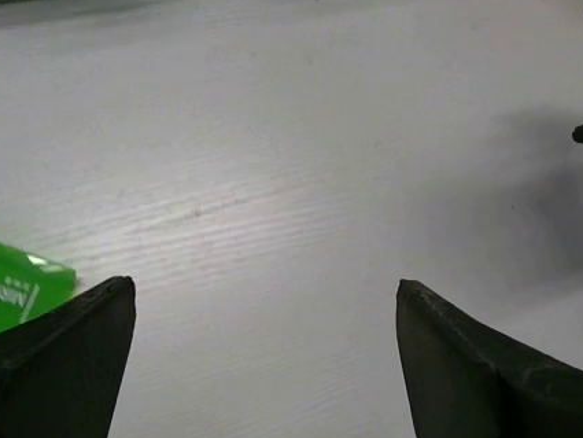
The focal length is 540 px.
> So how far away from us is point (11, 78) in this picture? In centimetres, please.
about 33.7 centimetres
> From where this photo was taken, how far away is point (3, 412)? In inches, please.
about 3.1 inches
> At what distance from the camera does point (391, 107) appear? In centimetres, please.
about 39.1 centimetres
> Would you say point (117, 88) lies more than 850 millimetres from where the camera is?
no
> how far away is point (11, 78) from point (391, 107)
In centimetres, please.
about 25.5 centimetres
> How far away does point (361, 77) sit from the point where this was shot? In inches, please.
about 15.4 inches
